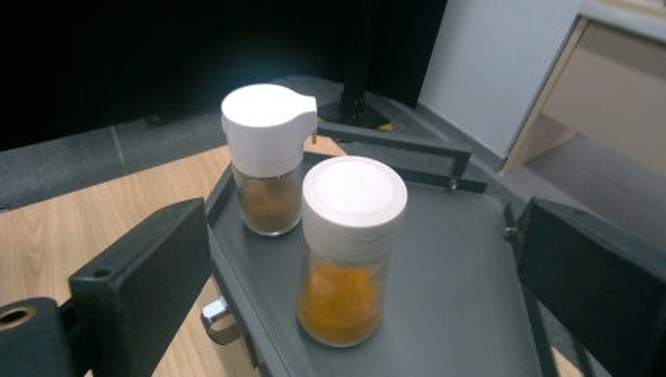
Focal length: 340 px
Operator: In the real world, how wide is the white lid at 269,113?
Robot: 0.073 m.
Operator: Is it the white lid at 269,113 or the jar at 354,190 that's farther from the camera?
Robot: The white lid.
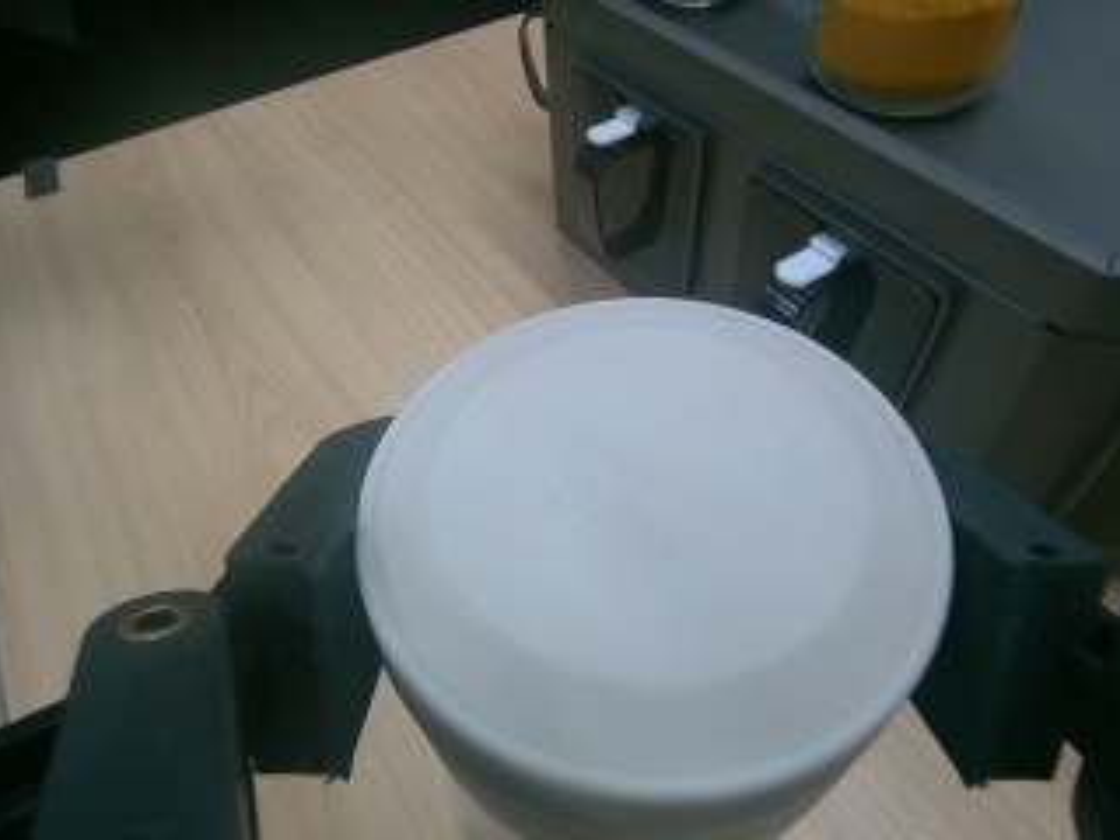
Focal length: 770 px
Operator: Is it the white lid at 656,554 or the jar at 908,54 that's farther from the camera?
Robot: The jar.
